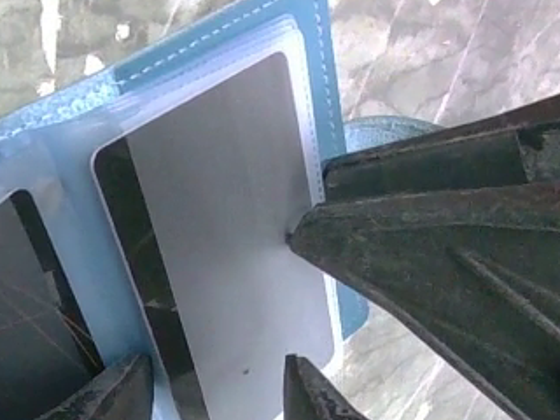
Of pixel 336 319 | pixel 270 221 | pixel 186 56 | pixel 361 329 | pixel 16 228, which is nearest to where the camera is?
pixel 16 228

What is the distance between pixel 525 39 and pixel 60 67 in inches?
7.09

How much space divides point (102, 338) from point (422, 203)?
0.069 m

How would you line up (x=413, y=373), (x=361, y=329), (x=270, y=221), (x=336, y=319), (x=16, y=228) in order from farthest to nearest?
(x=413, y=373) > (x=361, y=329) > (x=336, y=319) > (x=270, y=221) > (x=16, y=228)

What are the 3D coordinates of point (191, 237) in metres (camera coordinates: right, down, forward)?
(-0.019, 0.006, 0.143)

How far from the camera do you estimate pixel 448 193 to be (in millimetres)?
138

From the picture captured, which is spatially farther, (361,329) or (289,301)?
(361,329)

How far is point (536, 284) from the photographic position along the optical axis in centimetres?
13.7

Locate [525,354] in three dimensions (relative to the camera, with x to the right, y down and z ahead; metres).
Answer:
(0.053, 0.031, 0.149)

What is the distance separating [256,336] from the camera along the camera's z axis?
0.165 metres

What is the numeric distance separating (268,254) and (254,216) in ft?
0.038

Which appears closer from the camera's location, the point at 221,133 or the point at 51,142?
the point at 51,142

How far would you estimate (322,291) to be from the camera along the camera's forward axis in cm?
18.3

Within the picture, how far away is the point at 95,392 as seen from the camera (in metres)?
0.115

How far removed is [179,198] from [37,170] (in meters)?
0.031

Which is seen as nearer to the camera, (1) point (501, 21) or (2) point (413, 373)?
(1) point (501, 21)

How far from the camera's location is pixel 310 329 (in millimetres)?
182

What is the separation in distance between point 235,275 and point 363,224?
0.032 meters

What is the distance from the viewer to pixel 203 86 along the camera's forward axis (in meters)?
0.140

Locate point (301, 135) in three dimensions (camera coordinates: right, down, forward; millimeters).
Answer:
(5, -17, 164)

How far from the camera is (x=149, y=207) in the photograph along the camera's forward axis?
0.440 ft

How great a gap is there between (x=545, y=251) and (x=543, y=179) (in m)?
0.027

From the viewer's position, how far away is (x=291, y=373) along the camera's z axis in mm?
136
